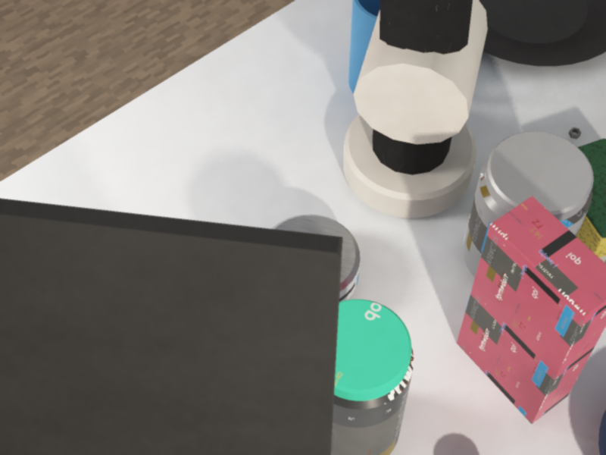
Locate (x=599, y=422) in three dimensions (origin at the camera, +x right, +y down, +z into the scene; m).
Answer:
(0.232, 0.153, 0.746)

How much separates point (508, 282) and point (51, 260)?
0.400 metres

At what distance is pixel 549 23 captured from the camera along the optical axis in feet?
3.229

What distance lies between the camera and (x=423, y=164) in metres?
0.828

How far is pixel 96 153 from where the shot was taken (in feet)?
2.943

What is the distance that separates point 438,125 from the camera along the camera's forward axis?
0.753 m

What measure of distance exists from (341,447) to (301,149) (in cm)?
31.8

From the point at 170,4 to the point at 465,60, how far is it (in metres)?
1.435

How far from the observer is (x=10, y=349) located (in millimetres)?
400

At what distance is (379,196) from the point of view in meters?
0.836

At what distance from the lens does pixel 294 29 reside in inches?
38.85

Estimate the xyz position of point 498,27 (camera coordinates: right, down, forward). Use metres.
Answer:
(0.202, -0.206, 0.982)

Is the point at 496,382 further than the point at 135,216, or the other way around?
the point at 496,382

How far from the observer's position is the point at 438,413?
2.462ft

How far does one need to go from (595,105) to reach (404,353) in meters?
0.427

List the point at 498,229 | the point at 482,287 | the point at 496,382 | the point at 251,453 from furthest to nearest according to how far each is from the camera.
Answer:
the point at 496,382 → the point at 482,287 → the point at 498,229 → the point at 251,453
